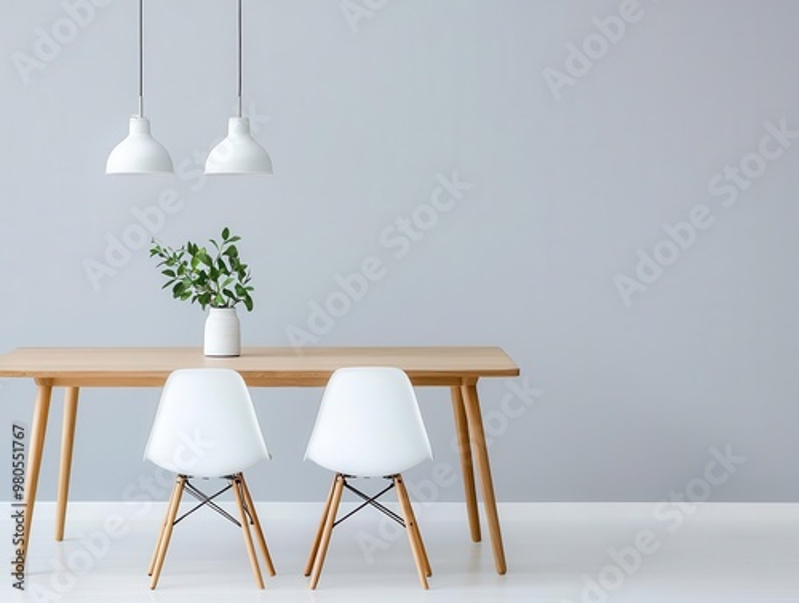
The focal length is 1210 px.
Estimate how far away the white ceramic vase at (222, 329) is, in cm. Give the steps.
Opposite edges: (222, 307), (222, 357)
Real size ≈ 18.6 cm
Size in the image = 357 − 307 = 50 px
Distance = focal length × real size / size in the image = 1210 × 18.6 / 50 = 450.1 cm
